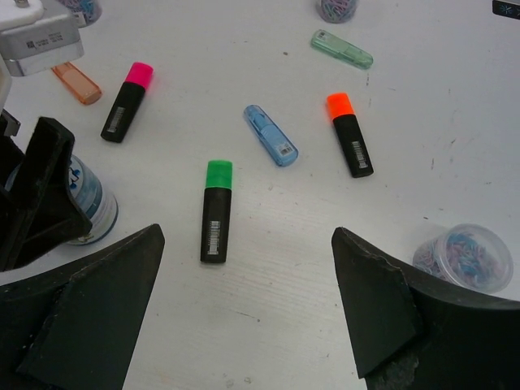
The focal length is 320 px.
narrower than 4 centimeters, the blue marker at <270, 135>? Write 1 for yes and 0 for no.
1

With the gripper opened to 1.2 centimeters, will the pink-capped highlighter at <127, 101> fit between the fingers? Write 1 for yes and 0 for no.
0

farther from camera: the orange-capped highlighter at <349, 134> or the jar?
the orange-capped highlighter

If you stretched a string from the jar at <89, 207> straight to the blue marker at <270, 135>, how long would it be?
about 19.1 centimeters

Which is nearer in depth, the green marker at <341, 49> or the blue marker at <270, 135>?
the blue marker

